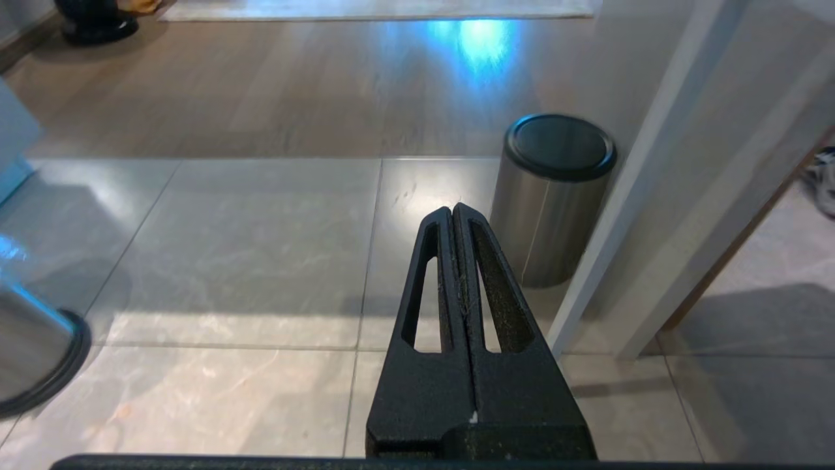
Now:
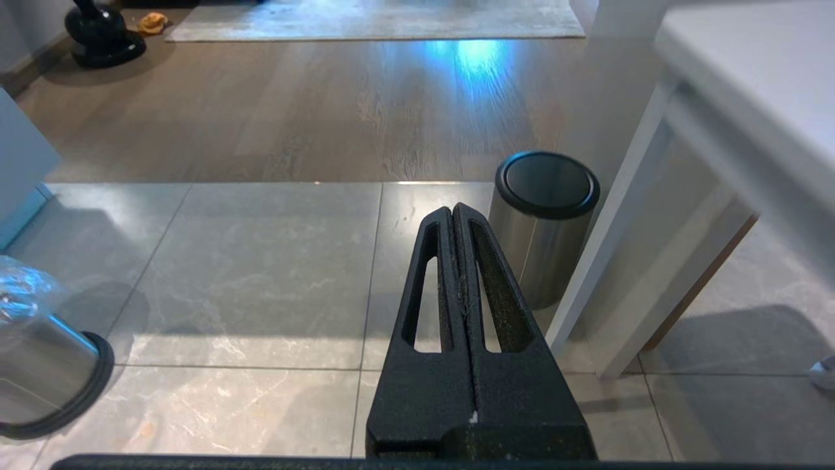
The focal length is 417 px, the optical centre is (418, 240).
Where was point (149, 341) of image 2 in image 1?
[130, 319]
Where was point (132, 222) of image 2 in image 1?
[117, 198]
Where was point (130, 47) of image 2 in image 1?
[122, 25]
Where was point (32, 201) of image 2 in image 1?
[13, 176]
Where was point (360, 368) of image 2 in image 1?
[356, 347]
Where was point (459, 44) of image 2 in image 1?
[462, 24]
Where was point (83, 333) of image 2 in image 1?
[59, 310]
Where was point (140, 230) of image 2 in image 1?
[125, 206]
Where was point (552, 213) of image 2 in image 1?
[565, 175]
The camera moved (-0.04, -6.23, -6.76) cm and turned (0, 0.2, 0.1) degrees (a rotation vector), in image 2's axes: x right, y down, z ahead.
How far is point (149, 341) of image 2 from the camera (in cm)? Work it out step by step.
Match in image 1: (130, 319)
Lens distortion: small
With the camera's turn undone = (130, 319) rotated by (0, -0.2, -0.1) degrees = (128, 320)
Disparity in x = 128 - 149 = -21 px
Pixels from centre = 128 - 418 = -290 px
Depth = (focal length * move right - pixels from centre * move ahead) / disparity = (417 * (-0.04) - (-290) * (-6.76)) / (-21) = (-16.68 - 1960.4) / (-21) = -1977.08 / (-21) = 94.1 cm
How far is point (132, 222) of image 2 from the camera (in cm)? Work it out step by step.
Match in image 1: (117, 198)
Lens distortion: small
With the camera's turn undone = (117, 198) rotated by (0, -0.2, -0.1) degrees = (115, 198)
Disparity in y = 198 - 222 = -24 px
Pixels from centre = 198 - 240 = -42 px
Depth = (focal length * move down - pixels from centre * move ahead) / disparity = (417 * (-6.23) - (-42) * (-6.76)) / (-24) = (-2597.91 - 283.92) / (-24) = -2881.83 / (-24) = 120.1 cm
